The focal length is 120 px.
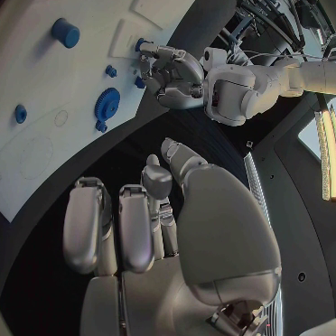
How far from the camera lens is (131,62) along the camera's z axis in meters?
0.213

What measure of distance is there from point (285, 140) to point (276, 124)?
715mm

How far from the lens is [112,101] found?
22.0 cm

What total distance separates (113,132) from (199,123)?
6.497 feet

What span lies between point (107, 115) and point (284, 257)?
182.8cm

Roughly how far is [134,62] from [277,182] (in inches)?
88.78

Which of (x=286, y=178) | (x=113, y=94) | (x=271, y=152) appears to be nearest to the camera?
(x=113, y=94)

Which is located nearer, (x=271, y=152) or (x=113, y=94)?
(x=113, y=94)

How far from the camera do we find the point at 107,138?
0.340 meters

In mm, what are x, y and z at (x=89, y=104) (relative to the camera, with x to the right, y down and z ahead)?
(-143, -94, 188)

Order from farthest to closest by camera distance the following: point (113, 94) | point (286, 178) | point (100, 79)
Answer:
point (286, 178) > point (113, 94) > point (100, 79)

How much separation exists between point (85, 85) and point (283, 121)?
352.5cm

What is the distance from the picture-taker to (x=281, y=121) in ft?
6.880

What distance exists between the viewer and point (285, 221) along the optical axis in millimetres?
1044

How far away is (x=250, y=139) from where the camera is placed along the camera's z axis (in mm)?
2577

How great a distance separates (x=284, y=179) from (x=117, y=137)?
2.244 m

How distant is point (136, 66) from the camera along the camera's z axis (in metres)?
0.236

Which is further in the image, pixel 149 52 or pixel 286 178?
pixel 286 178

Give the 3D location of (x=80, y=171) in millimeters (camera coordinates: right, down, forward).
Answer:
(-237, 1, 289)

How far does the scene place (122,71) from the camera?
210mm

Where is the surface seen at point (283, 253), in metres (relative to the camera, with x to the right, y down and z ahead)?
(1.356, 0.787, 0.873)

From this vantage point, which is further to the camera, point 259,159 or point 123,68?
point 259,159

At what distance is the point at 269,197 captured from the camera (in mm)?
1485
